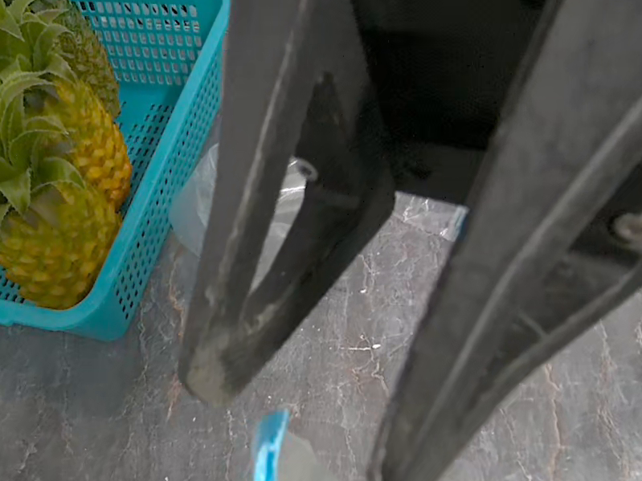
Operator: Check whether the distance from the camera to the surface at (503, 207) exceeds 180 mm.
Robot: Nope.
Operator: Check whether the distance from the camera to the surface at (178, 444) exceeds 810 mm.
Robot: Nope.
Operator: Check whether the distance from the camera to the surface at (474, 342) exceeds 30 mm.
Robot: Yep.
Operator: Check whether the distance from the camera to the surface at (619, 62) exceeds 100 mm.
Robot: Nope.
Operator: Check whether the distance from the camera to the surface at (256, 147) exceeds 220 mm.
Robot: Nope.
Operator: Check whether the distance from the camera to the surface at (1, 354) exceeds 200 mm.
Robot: Yep.
